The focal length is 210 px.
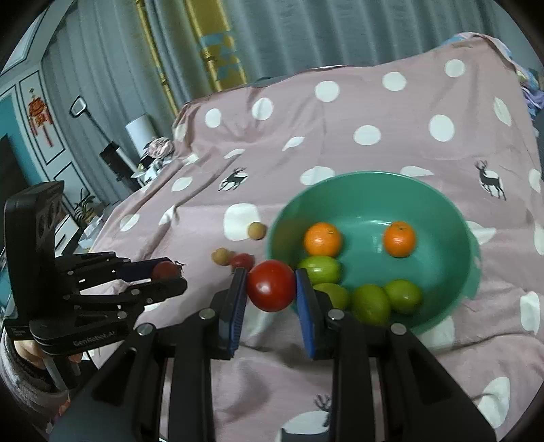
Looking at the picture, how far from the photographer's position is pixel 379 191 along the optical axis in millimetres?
244

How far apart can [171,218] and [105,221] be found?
90.0 centimetres

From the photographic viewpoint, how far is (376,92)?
16.95 inches

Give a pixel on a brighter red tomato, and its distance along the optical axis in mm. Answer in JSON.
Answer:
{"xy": [271, 286], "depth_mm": 104}

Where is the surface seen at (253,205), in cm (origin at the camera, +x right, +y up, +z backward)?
(-3.2, 2.6, -33.7)

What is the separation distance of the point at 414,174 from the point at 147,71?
1498 mm

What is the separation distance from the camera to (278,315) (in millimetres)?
194

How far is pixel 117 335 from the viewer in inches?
3.50

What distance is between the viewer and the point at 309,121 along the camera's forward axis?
53.3 centimetres

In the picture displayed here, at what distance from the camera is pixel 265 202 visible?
384 millimetres

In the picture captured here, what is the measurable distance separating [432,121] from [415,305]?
17.80 inches

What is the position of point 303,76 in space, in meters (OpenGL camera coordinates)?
(0.088, 0.435, -0.508)

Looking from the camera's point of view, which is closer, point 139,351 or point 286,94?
point 139,351

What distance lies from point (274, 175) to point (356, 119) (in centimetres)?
27.3

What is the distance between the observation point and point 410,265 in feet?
0.680

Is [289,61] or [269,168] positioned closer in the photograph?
[269,168]

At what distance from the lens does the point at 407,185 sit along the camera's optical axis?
21.5 centimetres

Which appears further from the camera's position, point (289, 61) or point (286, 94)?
point (289, 61)
